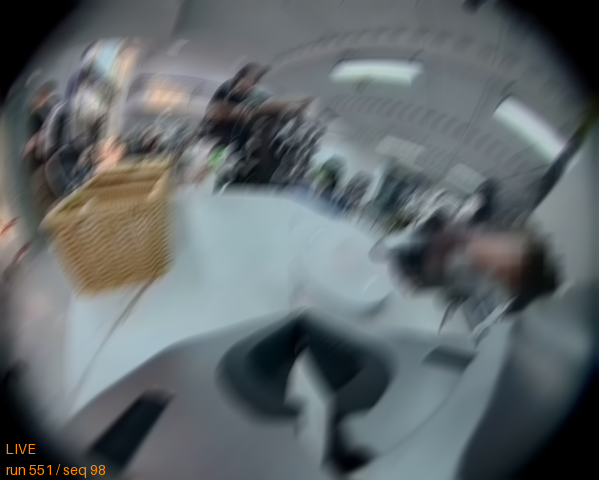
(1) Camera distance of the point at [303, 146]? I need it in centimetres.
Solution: 283.0 centimeters.
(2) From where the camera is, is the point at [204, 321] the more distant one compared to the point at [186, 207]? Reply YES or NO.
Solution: NO.
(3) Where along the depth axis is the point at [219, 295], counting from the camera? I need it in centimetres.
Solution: 13.9 centimeters.
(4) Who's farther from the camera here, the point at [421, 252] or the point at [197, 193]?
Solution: The point at [197, 193].
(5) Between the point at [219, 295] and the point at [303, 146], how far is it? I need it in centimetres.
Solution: 350.2 centimeters.
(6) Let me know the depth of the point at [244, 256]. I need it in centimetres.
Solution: 20.6 centimeters.
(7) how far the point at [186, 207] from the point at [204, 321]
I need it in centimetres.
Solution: 28.2 centimeters.
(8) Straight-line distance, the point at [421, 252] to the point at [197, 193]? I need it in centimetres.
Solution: 46.6 centimeters.
